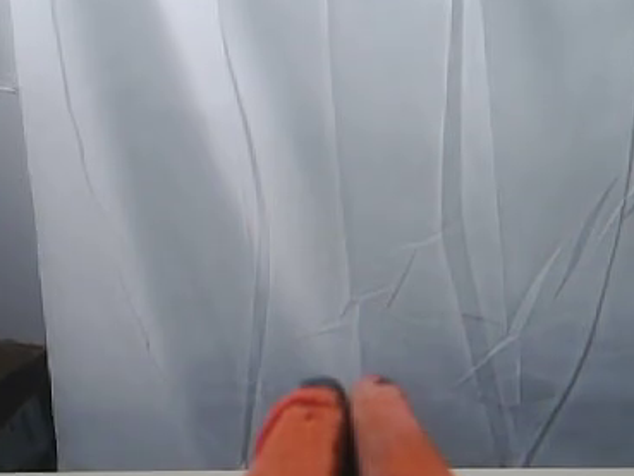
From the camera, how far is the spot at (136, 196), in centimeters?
Roughly 80.0 cm from the viewpoint.
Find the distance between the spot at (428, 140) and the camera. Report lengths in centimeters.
The depth is 77.7 cm.
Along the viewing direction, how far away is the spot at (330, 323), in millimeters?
820 mm.
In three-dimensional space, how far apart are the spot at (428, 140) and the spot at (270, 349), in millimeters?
Looks like 254 mm.
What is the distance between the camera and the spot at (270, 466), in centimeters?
I'd say 9.1 cm.
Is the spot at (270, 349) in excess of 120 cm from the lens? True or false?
False.
